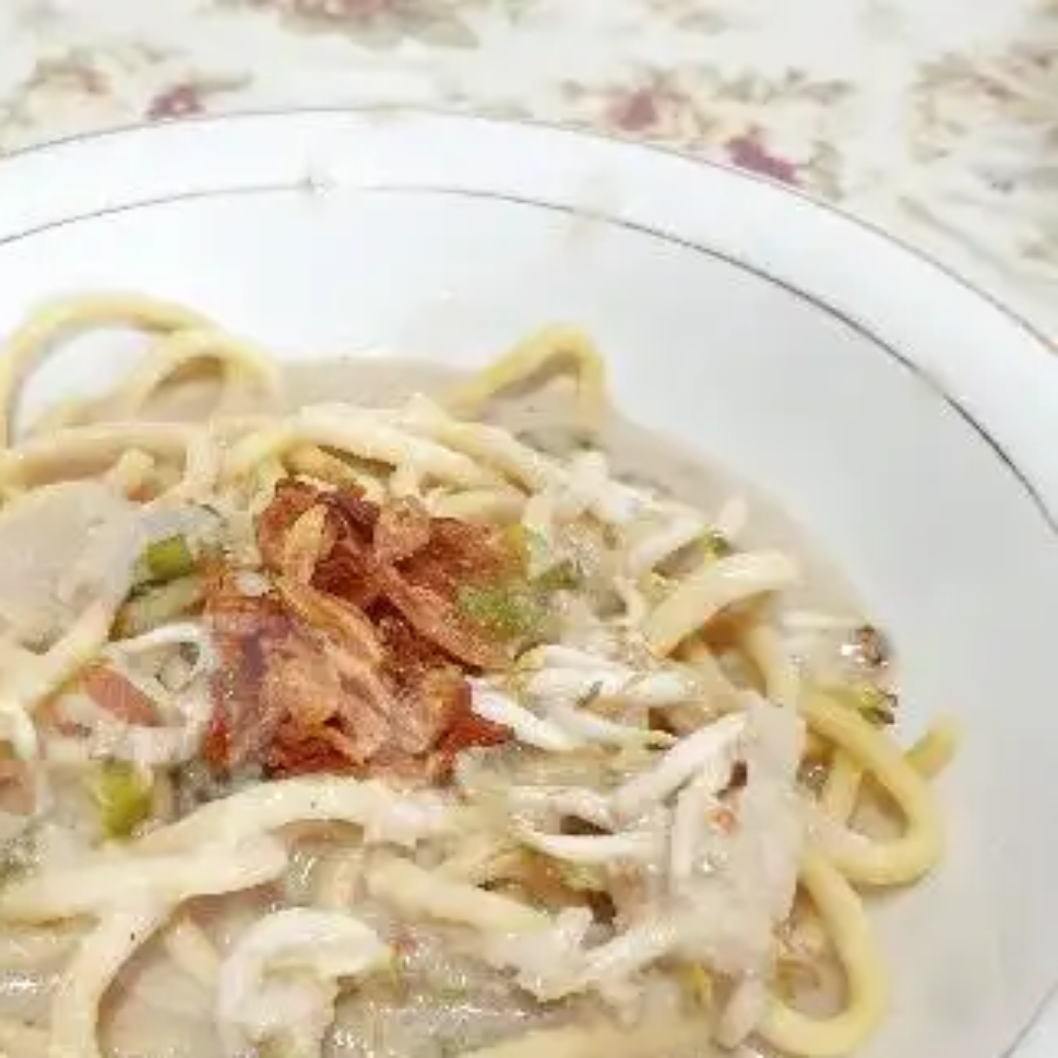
Check whether the distance from the camera to the crispy shallot topping exceeds 600 mm. Reply YES or NO.
NO

Checking: how far is the chicken noodle dish from my camera right now?
317 mm

Find the depth of pixel (709, 650).
347 mm

Guess how far pixel (768, 663) is from the lens.
342 mm

